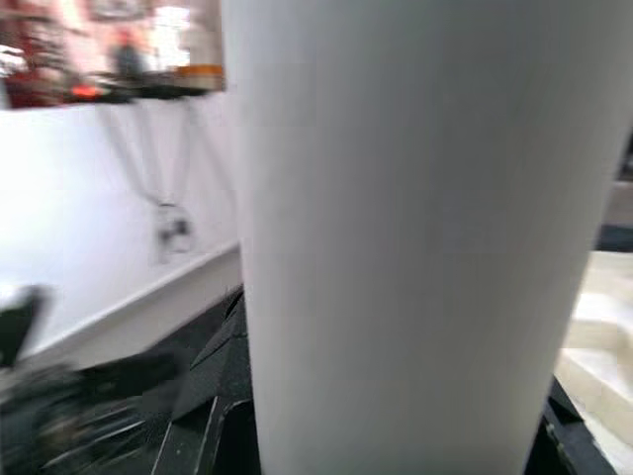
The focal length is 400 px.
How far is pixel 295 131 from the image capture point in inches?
1.84

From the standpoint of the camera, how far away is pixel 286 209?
0.05 meters

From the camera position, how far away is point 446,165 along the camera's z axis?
1.71 inches

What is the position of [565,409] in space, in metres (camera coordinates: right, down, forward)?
(0.041, 0.029, 0.066)

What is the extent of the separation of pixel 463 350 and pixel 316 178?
29 millimetres

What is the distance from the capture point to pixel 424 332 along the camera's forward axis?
0.05m

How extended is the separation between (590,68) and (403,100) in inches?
0.77

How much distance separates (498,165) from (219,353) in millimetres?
56

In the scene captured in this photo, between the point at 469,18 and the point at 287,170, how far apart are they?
25mm

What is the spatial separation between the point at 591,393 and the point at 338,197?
0.34m

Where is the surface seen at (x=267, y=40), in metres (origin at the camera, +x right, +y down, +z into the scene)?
(-0.006, -0.022, 0.045)

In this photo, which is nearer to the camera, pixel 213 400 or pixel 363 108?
pixel 363 108

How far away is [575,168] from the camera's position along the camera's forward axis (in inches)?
1.76

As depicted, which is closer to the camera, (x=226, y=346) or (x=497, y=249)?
(x=497, y=249)

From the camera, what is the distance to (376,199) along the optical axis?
46 millimetres

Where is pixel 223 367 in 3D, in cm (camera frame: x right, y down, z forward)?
(-1.6, 2.3, 6.9)

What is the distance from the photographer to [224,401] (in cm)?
6.3

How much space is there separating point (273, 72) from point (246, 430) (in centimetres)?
5.2

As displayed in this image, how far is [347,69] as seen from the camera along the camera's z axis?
0.04 m

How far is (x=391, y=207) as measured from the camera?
0.151 feet
